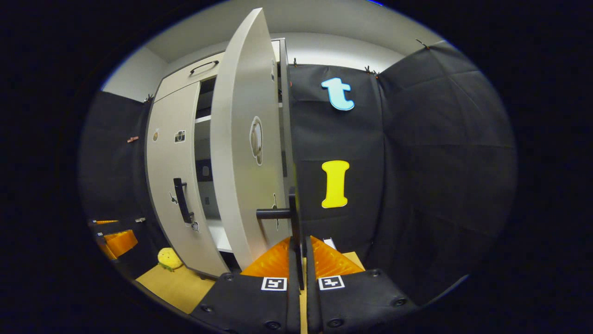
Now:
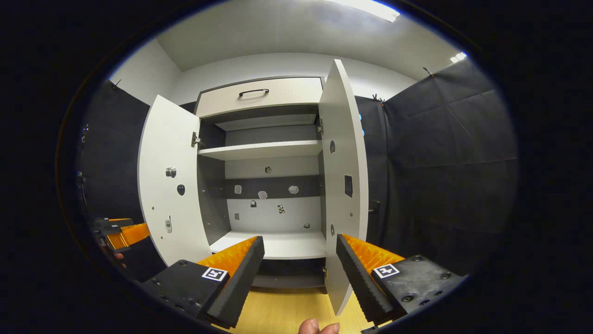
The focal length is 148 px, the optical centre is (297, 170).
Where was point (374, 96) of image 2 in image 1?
[367, 68]
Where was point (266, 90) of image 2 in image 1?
[215, 61]
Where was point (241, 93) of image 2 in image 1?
[192, 70]
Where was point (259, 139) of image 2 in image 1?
hidden
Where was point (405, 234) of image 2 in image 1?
[402, 226]
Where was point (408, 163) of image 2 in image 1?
[407, 141]
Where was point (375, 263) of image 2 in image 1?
on the gripper
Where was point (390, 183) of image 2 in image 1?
[386, 164]
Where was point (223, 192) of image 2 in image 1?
hidden
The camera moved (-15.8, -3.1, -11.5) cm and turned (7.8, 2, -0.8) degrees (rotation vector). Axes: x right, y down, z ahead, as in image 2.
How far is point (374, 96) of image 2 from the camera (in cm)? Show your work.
Match in image 1: (367, 68)
Lens distortion: too large to triangulate
Depth by eye: about 101.7 cm
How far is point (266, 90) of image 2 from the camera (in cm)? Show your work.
Match in image 1: (215, 61)
Lens distortion: too large to triangulate
Depth by eye: about 44.7 cm
